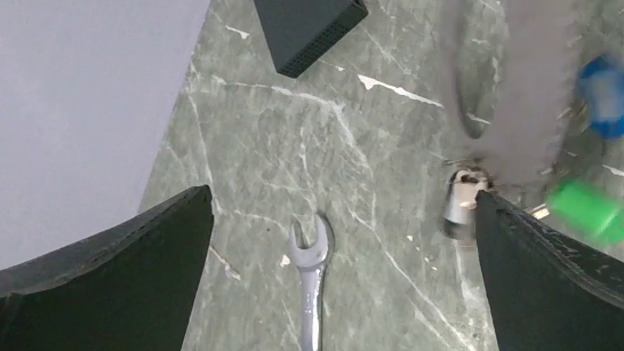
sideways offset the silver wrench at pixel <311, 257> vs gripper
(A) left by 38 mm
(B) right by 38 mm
A
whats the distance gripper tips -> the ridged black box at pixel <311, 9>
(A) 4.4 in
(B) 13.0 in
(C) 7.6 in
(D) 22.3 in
B
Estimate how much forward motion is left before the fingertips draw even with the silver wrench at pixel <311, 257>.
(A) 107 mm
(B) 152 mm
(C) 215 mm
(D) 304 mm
A
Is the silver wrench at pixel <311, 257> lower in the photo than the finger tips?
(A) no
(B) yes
B
